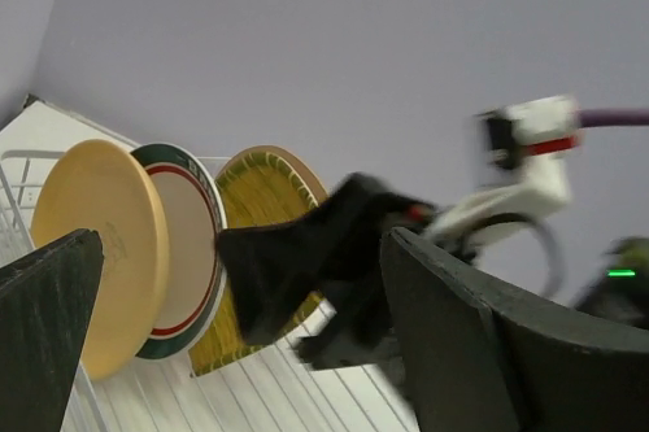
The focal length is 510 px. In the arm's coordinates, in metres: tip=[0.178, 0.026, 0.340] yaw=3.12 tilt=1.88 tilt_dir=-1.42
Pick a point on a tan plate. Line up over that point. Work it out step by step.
Tan plate: pixel (99, 190)
Where the gripper would land: below the image
Gap right in the image: about -0.052 m
Gap up in the image: about 0.245 m
Image right, in the arm's axes = (cos(yaw), sin(yaw)) = (cos(3.12), sin(3.12)) = (-1.000, 0.022)
Image up, in the arm's axes = (-sin(yaw), cos(yaw)) = (-0.022, -1.000)
Move = gap right * image right + gap up * image up = -0.052 * (-1.000, 0.022) + 0.245 * (-0.022, -1.000) = (0.047, -0.246) m
Goal = tip + move = (0.178, 0.026) + (0.047, -0.246) = (0.225, -0.220) m
Distance to move = sqrt(0.047^2 + (-0.246)^2) = 0.250 m
Lined up before the move (within 0.02 m)? 0.250 >= 0.02, so no
